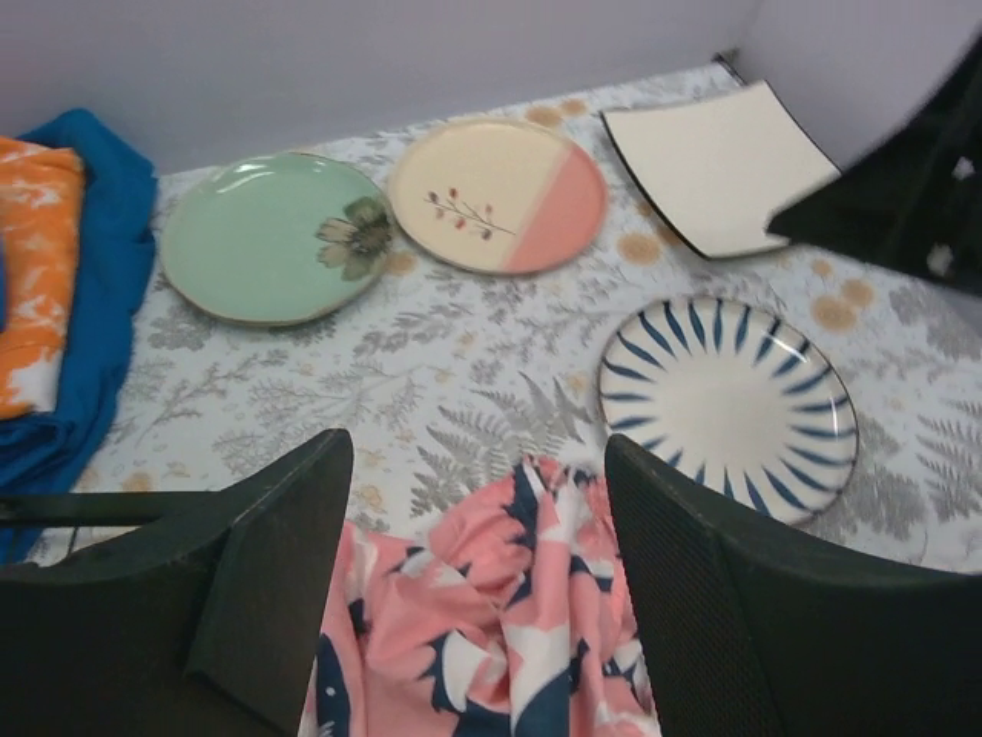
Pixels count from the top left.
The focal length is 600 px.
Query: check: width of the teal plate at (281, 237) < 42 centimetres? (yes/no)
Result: Yes
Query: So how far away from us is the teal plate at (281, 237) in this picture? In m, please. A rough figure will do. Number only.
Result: 0.54
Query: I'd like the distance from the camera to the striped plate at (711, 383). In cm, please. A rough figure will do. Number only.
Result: 48
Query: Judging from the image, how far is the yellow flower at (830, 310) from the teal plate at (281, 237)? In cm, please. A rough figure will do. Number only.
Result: 50
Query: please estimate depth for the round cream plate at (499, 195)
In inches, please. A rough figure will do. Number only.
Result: 23
